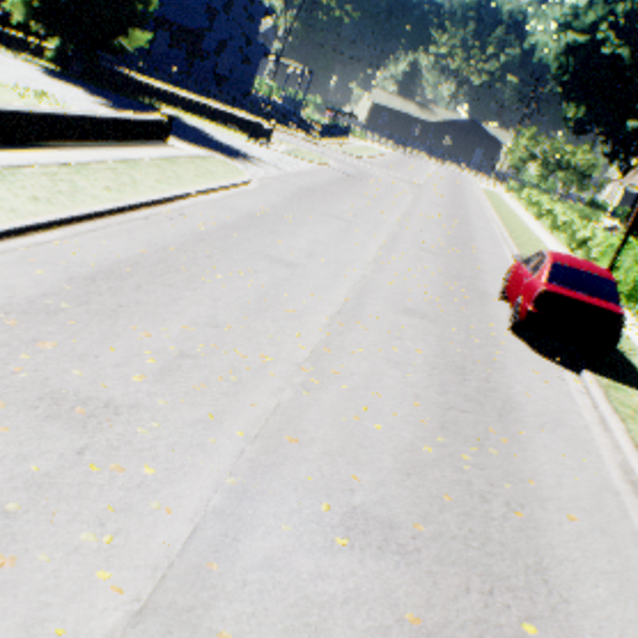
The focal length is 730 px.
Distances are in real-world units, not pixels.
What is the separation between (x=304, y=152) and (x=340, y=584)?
3471cm

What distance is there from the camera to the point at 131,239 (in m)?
11.8

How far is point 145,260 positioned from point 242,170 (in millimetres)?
12975

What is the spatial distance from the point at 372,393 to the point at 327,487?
270 centimetres

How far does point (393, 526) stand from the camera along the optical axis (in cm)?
611

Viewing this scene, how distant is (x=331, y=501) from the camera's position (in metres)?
6.14

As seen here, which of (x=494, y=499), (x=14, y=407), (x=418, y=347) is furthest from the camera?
(x=418, y=347)

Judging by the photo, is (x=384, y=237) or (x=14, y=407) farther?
(x=384, y=237)

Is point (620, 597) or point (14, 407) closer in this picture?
point (14, 407)

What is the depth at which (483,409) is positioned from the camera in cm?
980

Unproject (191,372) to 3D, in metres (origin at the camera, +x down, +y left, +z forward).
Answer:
(0.58, 1.35, 7.64)

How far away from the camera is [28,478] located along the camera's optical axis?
4.97 meters

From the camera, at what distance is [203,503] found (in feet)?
17.8

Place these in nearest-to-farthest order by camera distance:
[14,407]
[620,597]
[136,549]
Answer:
[136,549]
[14,407]
[620,597]

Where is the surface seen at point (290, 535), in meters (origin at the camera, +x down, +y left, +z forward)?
(1.65, 0.23, 5.44)

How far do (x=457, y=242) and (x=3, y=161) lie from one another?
1619 cm

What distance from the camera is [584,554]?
6880mm

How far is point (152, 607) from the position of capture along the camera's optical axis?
167 inches

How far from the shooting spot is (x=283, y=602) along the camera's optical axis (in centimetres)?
469

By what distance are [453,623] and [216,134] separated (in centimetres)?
3023

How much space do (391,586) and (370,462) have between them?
1915 millimetres

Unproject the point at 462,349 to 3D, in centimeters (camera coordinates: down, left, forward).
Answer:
(55, -235, 1233)

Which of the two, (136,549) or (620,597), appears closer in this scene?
(136,549)
